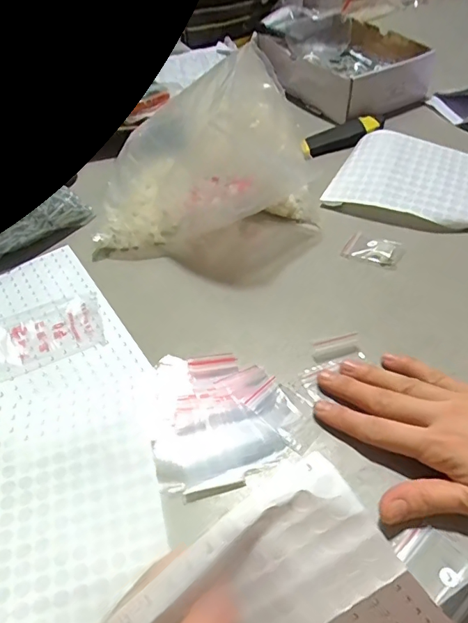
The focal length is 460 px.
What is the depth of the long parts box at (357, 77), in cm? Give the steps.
Edge pixels: (279, 82), (434, 52)
True size ~ 24.6 cm
Apparent size = sqrt((434 - 279)**2 + (82 - 52)**2) = 158 px
Depth = focal length * true size / apparent size = 460 * 24.6 / 158 = 71.6 cm
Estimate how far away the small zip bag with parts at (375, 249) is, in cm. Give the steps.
Edge pixels: (346, 243), (400, 258)
True size ~ 5.8 cm
Apparent size = sqrt((400 - 346)**2 + (258 - 243)**2) = 56 px
Depth = focal length * true size / apparent size = 460 * 5.8 / 56 = 47.6 cm
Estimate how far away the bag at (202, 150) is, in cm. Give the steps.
Edge pixels: (92, 237), (307, 188)
True size ~ 23.4 cm
Apparent size = sqrt((307 - 92)**2 + (237 - 188)**2) = 221 px
Depth = focal length * true size / apparent size = 460 * 23.4 / 221 = 48.7 cm
